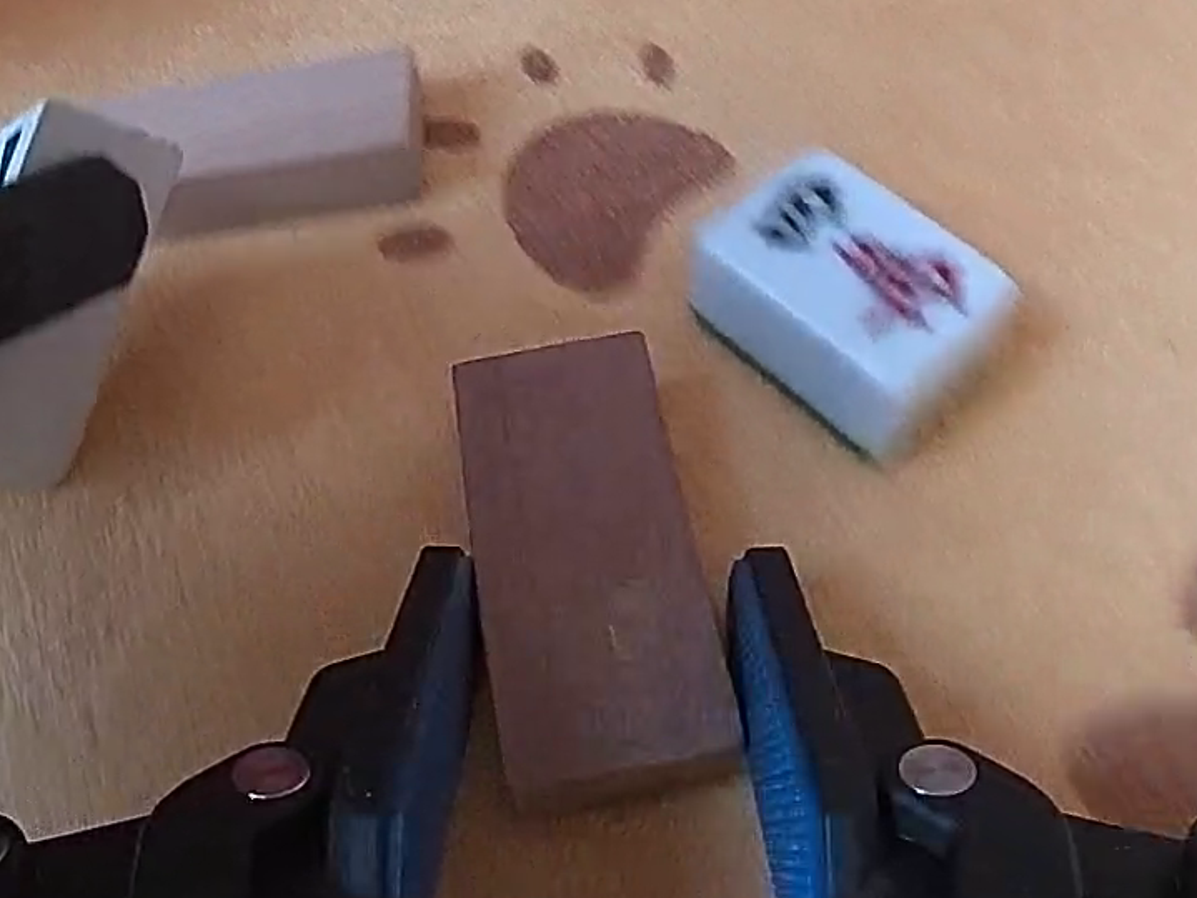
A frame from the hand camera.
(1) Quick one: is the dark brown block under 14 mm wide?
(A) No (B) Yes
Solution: (A) No
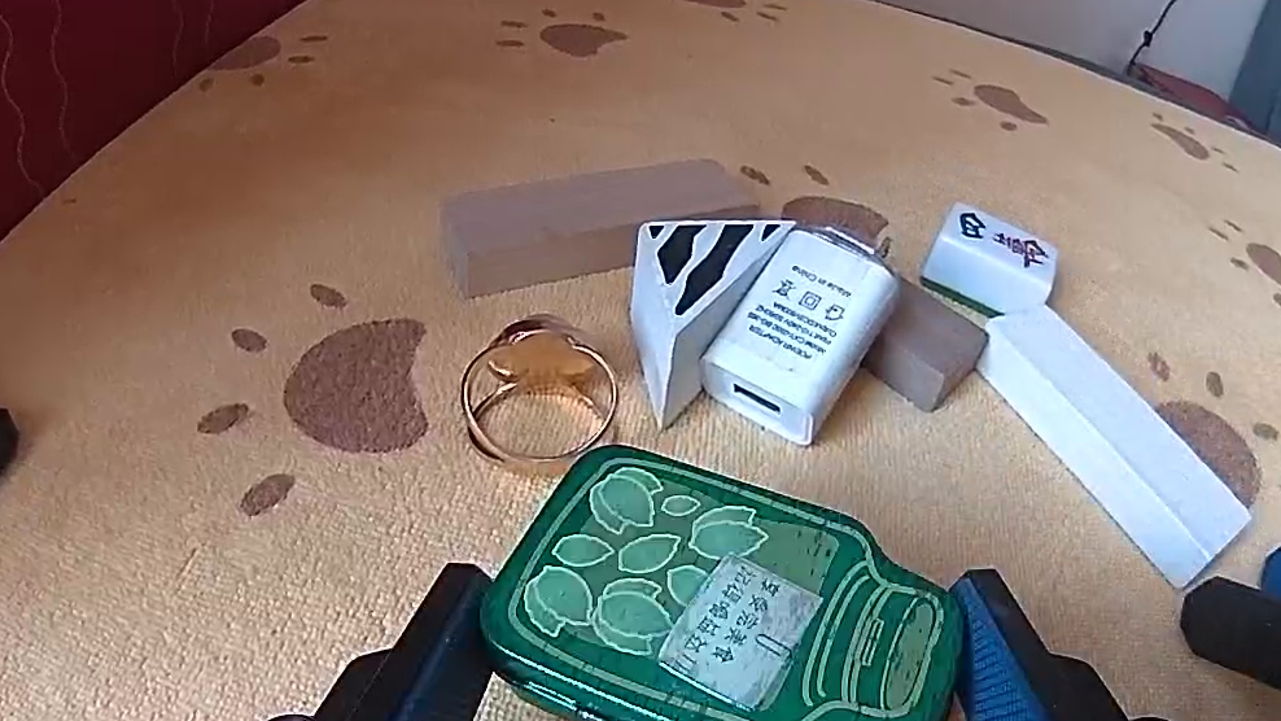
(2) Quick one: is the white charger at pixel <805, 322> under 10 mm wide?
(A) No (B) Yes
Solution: (A) No
